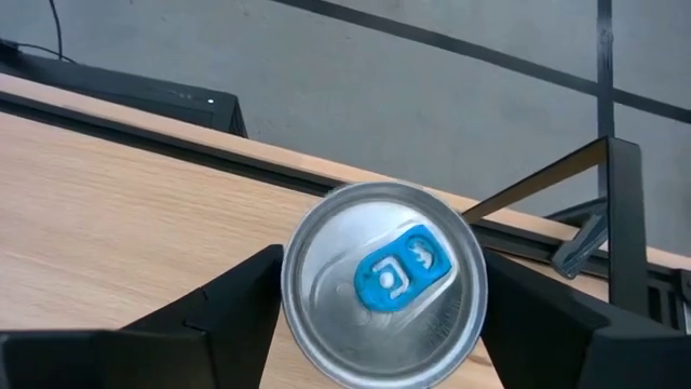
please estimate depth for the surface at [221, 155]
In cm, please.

27 cm or so.

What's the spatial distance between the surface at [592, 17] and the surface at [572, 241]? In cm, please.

Around 192 cm.

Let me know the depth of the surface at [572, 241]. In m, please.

0.28 m from the camera.

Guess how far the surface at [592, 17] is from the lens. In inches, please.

Its depth is about 65 in.

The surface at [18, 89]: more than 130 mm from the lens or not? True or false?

true

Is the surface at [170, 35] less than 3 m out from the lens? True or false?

true

